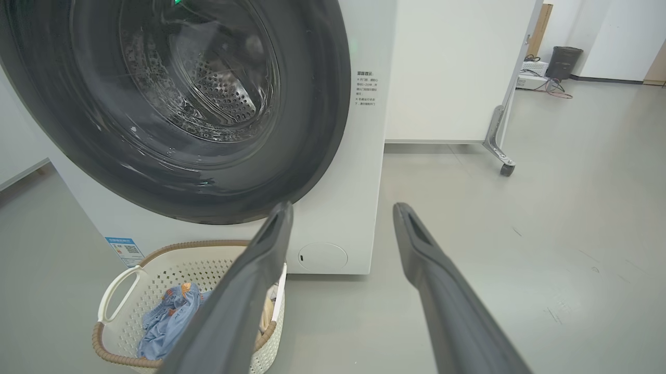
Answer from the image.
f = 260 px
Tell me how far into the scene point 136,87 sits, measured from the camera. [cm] 39.3 centimetres
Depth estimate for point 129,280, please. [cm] 62.1 centimetres
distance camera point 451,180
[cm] 95.7 centimetres
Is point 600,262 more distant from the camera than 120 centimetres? no
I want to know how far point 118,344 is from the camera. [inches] 15.4 inches
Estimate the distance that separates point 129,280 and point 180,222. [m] 0.300 metres
